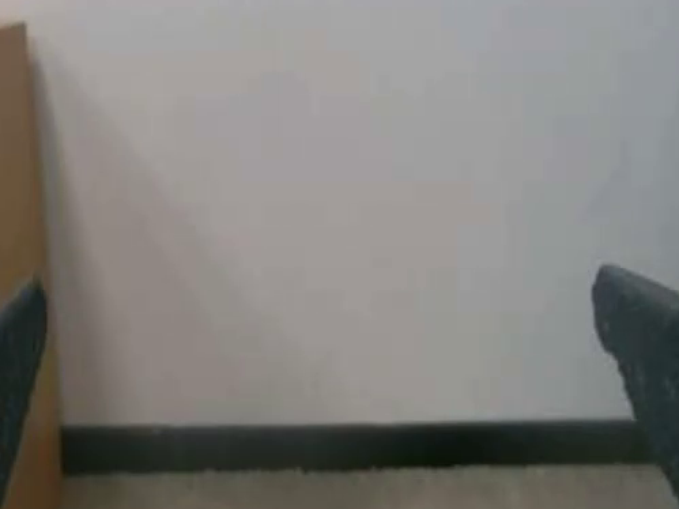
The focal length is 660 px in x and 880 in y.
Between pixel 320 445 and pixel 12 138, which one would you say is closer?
pixel 12 138

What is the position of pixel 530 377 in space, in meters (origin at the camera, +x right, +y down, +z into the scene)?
(0.250, 0.124, 0.910)

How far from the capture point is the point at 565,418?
3.060ft

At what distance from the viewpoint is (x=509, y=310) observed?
0.881 meters

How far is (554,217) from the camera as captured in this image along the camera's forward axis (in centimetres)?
85.8

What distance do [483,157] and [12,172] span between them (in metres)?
0.541

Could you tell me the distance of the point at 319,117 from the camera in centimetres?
78.4

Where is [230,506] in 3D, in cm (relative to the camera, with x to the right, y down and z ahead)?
(-13.8, 23.8, 81.4)

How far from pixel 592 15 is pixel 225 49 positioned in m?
0.425

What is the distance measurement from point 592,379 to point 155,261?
59.1cm

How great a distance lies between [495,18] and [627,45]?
162 millimetres

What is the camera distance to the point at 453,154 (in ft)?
2.687

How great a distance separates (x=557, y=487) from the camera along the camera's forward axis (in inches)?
35.33

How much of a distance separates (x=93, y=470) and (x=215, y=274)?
0.261 m

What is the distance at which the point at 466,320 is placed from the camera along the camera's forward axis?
875 mm

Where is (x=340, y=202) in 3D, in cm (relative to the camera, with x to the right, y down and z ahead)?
(-0.1, -4.8, 81.2)

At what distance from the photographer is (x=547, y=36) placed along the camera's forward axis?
0.800 meters

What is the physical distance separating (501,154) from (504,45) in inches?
3.81

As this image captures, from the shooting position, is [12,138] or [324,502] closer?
[12,138]

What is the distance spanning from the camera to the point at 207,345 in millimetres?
833
